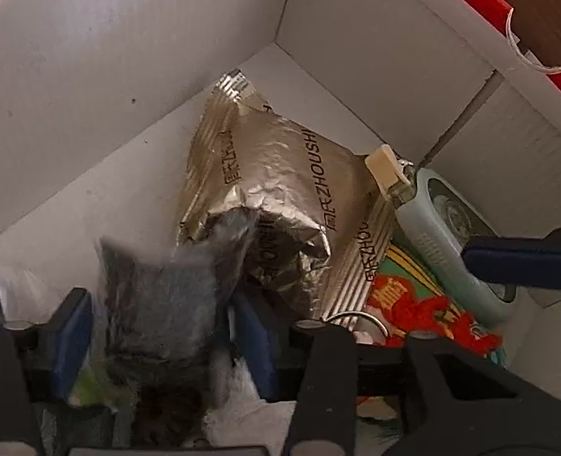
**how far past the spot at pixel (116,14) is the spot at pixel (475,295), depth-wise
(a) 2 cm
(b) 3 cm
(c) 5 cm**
(c) 5 cm

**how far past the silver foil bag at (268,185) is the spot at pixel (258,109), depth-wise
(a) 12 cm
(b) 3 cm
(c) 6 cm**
(b) 3 cm

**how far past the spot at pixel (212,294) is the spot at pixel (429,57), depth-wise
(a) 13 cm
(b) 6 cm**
(b) 6 cm

